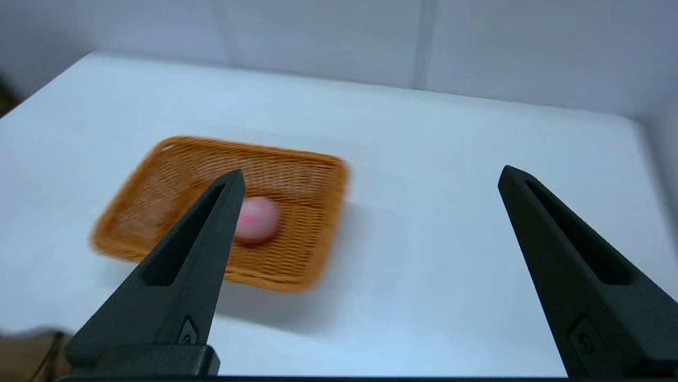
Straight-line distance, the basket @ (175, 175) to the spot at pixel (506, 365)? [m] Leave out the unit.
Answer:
0.507
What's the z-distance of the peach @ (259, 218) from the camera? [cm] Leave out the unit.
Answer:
45.5
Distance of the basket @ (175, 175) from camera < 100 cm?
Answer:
Yes
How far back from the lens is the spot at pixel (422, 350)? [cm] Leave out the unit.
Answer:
38.0
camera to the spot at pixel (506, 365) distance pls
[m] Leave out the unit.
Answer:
0.365
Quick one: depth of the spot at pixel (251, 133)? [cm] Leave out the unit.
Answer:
62.5
